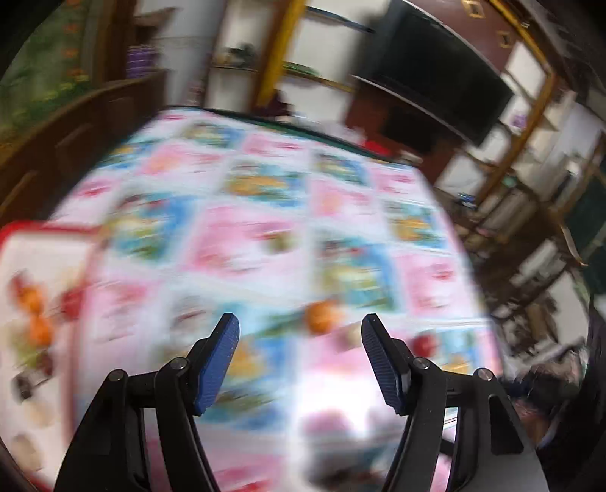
Say the depth of pixel <349, 162>. -> 21 inches.
From where the camera stands, is pixel <430, 243> or pixel <367, 441> closer? -> Pixel <367, 441>.
what is distance of pixel <408, 338> to the camera -> 10 inches.
